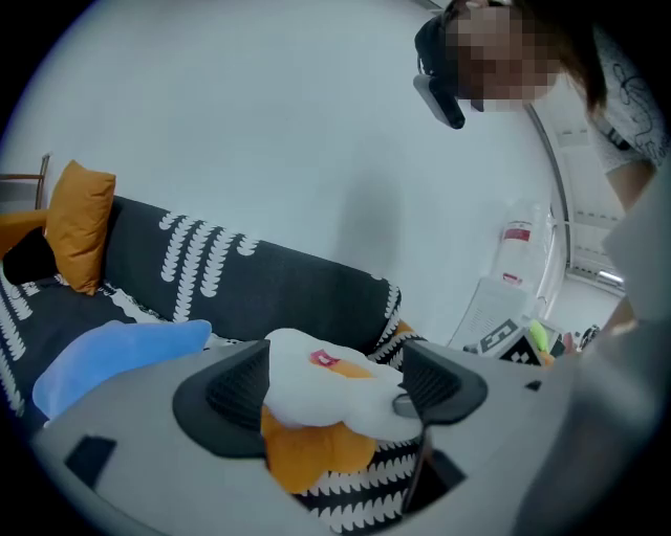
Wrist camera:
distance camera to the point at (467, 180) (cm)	53.1
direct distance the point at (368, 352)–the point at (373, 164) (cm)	59.3
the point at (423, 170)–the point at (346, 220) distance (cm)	35.9
